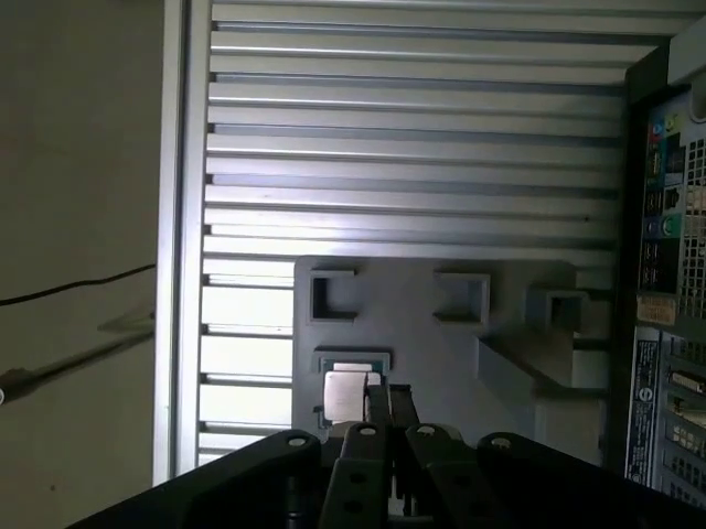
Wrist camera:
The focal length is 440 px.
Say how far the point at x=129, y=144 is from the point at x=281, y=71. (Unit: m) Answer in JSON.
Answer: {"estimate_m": 0.999}
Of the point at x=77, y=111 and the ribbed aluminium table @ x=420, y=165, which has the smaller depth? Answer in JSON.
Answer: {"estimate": "ribbed aluminium table @ x=420, y=165"}
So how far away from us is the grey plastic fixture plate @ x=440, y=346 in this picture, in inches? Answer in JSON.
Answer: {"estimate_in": 13.3}
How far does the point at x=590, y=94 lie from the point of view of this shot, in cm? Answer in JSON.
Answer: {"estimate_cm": 33.4}
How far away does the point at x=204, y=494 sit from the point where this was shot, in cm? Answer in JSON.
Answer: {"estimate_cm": 8.7}
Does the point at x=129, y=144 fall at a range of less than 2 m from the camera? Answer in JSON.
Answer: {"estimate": true}
